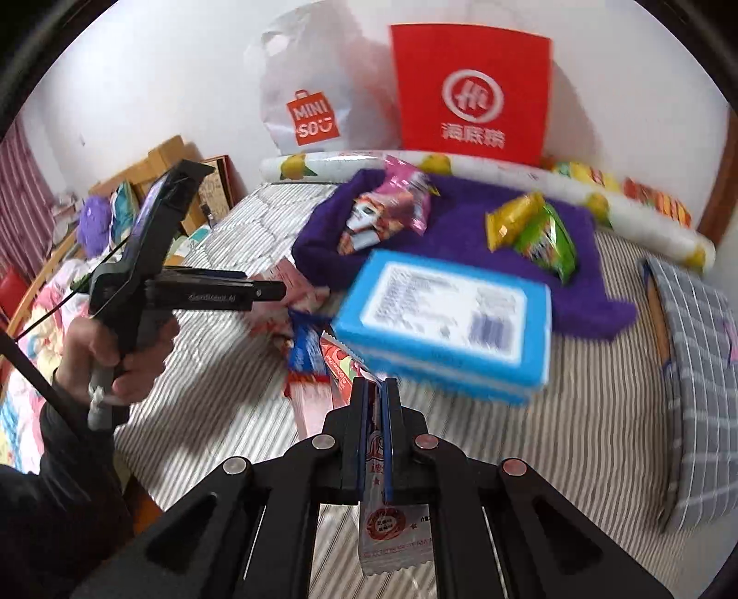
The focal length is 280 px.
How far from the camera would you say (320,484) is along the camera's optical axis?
0.065 meters

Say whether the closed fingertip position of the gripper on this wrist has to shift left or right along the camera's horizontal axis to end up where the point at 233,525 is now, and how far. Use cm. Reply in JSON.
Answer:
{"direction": "left", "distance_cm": 3.2}

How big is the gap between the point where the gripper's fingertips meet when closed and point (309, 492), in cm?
7.5

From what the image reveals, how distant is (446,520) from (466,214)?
0.374 meters

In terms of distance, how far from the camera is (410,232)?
34.3cm

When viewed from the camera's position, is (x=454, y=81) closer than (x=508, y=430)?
No

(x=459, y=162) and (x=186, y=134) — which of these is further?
(x=186, y=134)

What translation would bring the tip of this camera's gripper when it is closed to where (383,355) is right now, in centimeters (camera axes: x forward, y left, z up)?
(7.9, -0.6, 0.6)

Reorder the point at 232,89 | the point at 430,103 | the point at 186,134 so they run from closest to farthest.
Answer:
the point at 430,103
the point at 232,89
the point at 186,134

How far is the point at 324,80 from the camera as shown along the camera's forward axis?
315mm

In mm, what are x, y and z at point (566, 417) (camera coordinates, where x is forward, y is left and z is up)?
(188, -162, -88)

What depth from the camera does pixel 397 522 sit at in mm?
82

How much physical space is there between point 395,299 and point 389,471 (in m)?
0.149

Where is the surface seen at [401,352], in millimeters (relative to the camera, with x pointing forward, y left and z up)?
(196, -18, -27)

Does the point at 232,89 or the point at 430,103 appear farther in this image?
the point at 232,89

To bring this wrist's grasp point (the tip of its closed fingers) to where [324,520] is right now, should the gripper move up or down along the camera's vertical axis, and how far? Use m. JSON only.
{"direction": "down", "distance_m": 0.117}

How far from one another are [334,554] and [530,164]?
1.710 ft

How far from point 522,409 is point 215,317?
33.5cm

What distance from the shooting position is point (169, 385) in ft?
0.808

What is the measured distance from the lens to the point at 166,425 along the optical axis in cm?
21.9

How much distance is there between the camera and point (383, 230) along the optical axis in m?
0.297

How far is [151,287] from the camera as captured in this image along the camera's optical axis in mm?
139

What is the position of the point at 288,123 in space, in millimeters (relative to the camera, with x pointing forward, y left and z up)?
(407, 153, 338)

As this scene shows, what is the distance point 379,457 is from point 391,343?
10.1cm

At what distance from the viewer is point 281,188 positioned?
18.89 inches

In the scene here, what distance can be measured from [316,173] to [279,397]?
1.220ft

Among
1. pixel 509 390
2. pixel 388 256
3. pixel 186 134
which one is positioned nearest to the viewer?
pixel 509 390
